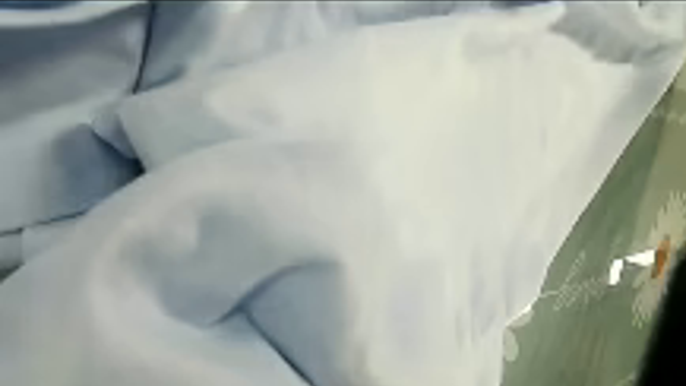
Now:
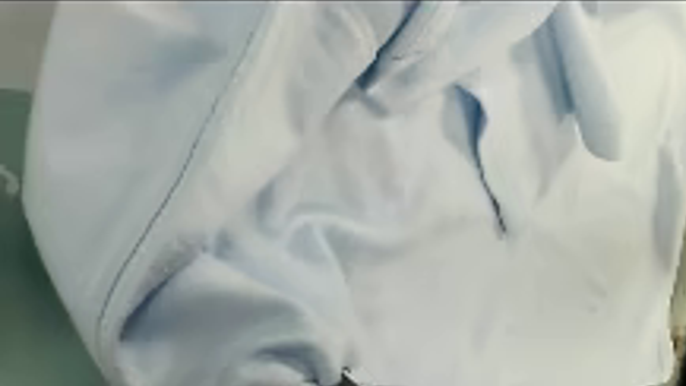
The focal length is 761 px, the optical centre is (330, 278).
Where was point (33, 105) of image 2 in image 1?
out of view
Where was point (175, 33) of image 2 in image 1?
out of view
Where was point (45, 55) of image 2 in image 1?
out of view
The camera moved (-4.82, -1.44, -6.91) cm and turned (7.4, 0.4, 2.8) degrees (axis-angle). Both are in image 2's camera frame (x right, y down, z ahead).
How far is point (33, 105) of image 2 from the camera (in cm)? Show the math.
Same point in image 1: out of view, so can't triangulate
Depth by eye ≈ 17.0 cm
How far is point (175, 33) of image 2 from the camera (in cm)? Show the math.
Same point in image 1: out of view, so can't triangulate
Depth by eye ≈ 18.6 cm
